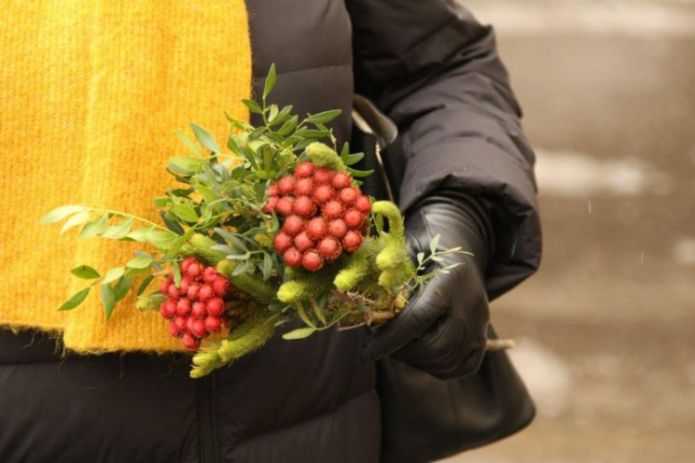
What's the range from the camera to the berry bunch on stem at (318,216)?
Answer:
around 36.6 inches
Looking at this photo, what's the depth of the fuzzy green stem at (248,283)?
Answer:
around 38.2 inches
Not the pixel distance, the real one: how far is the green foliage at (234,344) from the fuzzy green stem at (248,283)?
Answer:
around 1.8 inches
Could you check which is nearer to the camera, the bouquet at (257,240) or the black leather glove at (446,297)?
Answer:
the bouquet
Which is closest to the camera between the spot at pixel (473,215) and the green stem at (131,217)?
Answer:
the green stem at (131,217)
